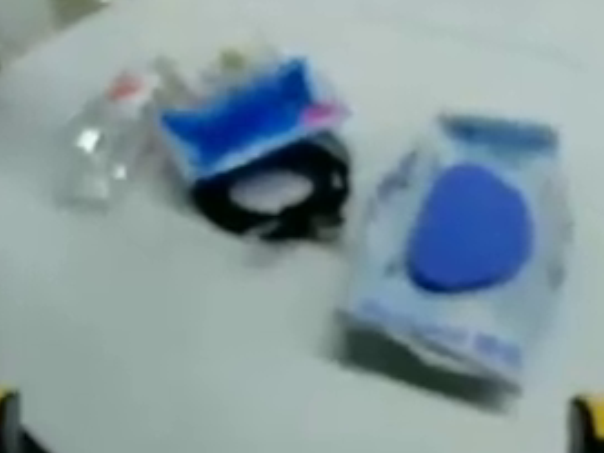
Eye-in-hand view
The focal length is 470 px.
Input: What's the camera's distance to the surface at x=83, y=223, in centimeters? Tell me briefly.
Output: The depth of the surface at x=83, y=223 is 32.7 centimeters.
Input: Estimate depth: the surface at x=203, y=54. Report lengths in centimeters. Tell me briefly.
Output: The camera sees the surface at x=203, y=54 at a depth of 51.7 centimeters.
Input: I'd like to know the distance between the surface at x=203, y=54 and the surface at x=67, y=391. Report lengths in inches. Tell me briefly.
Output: Taking depth into account, the surface at x=203, y=54 and the surface at x=67, y=391 are 16.2 inches apart.
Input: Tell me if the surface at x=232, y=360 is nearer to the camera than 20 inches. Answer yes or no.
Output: Yes
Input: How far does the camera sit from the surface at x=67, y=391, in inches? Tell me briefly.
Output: The surface at x=67, y=391 has a depth from the camera of 9.1 inches.
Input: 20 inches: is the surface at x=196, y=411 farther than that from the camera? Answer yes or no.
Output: No
